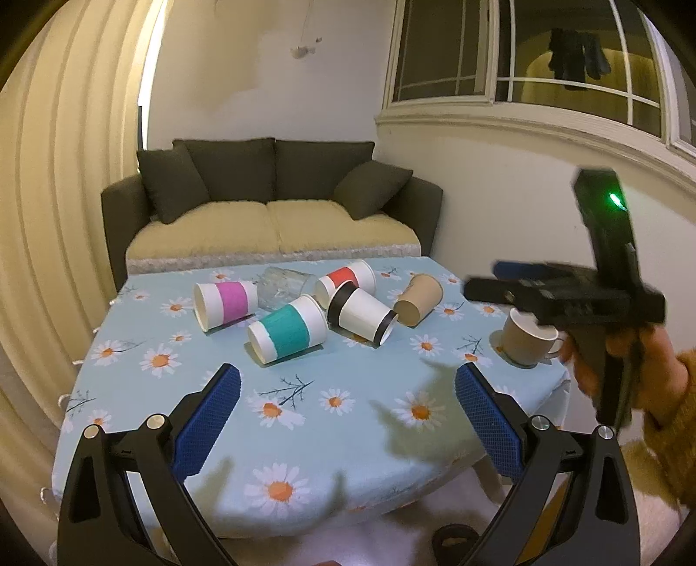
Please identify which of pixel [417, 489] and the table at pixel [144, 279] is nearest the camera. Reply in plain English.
The closer one is pixel [417, 489].
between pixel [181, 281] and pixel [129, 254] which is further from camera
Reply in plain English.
Pixel [129, 254] is further away.
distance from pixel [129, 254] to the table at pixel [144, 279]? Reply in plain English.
Close to 0.37 metres.
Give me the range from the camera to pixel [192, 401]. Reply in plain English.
Close to 0.08 metres.
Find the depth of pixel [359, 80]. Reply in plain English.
Estimated at 1.22 metres.
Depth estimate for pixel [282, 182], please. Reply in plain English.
Estimated at 1.25 metres.
